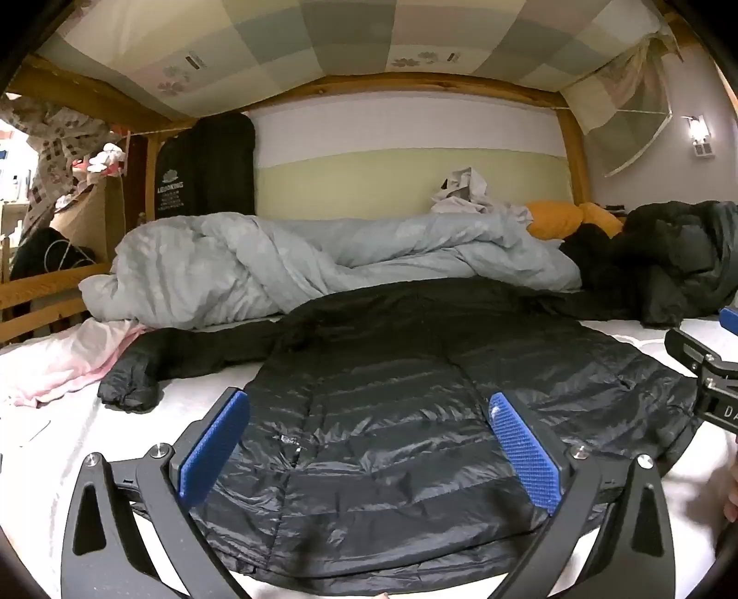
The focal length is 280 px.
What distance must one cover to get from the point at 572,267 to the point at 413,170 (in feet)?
2.256

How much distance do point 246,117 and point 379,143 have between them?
56.6 centimetres

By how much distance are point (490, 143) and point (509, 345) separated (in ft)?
3.423

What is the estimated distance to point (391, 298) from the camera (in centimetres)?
55.4

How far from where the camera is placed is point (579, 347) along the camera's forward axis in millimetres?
307

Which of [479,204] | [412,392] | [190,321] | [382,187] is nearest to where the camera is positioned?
[412,392]

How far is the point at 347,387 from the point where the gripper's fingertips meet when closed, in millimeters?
200

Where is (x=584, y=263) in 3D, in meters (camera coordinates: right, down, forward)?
(0.689, -0.138, 0.700)

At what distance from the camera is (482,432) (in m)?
0.201

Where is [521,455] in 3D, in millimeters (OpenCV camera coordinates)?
(51, 49, 74)

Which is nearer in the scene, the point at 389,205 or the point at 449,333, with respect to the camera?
the point at 449,333

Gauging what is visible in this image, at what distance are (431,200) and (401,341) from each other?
78.7cm

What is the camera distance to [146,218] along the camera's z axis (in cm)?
96.8

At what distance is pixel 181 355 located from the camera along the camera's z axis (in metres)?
0.419

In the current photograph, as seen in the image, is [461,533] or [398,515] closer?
[461,533]

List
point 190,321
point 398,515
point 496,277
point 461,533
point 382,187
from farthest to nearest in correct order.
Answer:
1. point 382,187
2. point 496,277
3. point 190,321
4. point 398,515
5. point 461,533

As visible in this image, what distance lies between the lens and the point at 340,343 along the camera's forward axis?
1.547 feet

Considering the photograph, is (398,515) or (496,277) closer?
(398,515)

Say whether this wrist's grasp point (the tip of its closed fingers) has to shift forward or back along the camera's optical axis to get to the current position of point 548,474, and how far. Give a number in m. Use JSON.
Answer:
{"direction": "back", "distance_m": 0.075}

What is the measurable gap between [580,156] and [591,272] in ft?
2.503

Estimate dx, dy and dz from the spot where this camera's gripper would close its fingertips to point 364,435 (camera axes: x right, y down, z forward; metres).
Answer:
(-0.002, 0.074, 0.093)

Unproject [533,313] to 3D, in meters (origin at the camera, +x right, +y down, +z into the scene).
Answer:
(0.324, 0.012, 0.485)

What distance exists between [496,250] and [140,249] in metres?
0.998

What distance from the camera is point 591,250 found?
696 mm

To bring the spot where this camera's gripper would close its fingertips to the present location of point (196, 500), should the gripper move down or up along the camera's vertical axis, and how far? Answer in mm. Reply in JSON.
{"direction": "down", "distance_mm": 21}

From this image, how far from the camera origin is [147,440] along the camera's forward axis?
0.214 meters

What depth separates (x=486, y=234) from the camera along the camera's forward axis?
0.693m
